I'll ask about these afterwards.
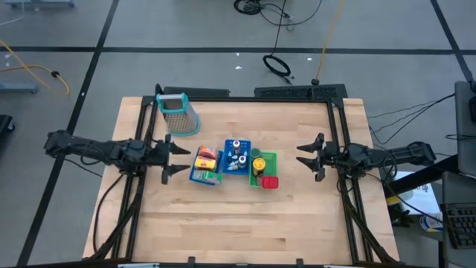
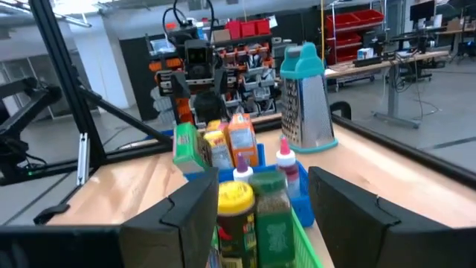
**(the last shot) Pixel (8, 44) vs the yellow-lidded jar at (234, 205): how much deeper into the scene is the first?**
That's about 394 cm.

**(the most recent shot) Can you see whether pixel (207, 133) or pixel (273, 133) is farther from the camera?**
Pixel (273, 133) is deeper.

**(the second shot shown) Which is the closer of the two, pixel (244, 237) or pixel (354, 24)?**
Pixel (244, 237), it seems.

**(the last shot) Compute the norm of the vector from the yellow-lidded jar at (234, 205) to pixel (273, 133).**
Close to 52 cm.

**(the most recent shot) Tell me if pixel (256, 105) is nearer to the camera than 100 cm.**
No.

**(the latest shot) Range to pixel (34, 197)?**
It's about 254 cm away.

